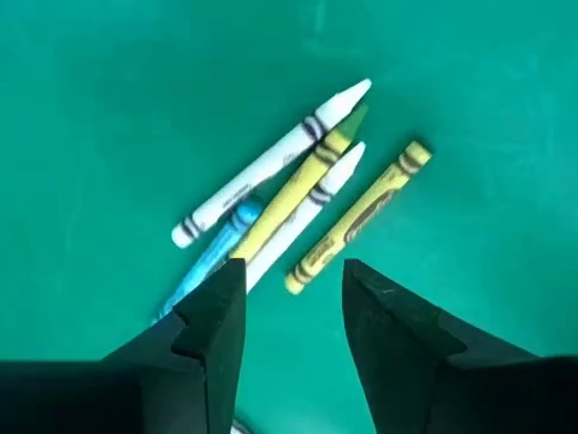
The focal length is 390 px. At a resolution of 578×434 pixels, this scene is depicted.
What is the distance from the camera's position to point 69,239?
164 millimetres

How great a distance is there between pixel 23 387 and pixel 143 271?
0.483 feet

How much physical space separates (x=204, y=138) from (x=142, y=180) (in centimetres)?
3.1

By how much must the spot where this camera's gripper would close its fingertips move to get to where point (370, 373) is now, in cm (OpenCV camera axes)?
(1.4, 1.7, -2.2)

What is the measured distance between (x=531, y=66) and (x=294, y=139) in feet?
0.276

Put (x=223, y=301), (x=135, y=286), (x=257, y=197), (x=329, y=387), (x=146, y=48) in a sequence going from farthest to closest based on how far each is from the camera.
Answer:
(x=329, y=387) > (x=135, y=286) > (x=257, y=197) > (x=146, y=48) > (x=223, y=301)

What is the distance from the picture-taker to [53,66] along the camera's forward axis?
0.430ft

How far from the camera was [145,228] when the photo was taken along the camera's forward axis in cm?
16.2

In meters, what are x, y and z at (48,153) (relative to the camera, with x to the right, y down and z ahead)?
(-0.094, -0.025, 0.146)

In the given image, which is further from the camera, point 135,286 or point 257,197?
point 135,286

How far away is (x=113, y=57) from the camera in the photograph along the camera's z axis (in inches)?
5.16

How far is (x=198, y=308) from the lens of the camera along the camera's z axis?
74mm

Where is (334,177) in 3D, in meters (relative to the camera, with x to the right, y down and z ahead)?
(0.017, -0.015, 0.150)

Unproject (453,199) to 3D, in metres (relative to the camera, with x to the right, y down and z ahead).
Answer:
(0.065, -0.007, 0.161)

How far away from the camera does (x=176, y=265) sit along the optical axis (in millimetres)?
171

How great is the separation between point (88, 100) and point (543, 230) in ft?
0.616

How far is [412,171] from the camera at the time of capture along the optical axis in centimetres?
15.1

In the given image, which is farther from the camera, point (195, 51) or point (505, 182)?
point (505, 182)

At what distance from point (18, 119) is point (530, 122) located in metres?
0.189

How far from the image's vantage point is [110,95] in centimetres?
13.6

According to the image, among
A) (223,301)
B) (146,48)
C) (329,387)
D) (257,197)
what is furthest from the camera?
(329,387)

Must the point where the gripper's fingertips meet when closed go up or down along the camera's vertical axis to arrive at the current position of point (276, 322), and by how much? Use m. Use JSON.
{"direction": "down", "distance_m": 0.033}

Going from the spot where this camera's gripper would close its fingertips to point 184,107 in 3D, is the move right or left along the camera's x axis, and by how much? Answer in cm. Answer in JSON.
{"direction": "left", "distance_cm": 4.2}

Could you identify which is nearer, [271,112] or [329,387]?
[271,112]

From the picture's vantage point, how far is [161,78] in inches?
5.33

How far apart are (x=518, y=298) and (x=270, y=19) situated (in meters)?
0.161

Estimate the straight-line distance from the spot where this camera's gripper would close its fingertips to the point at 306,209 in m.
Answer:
0.051
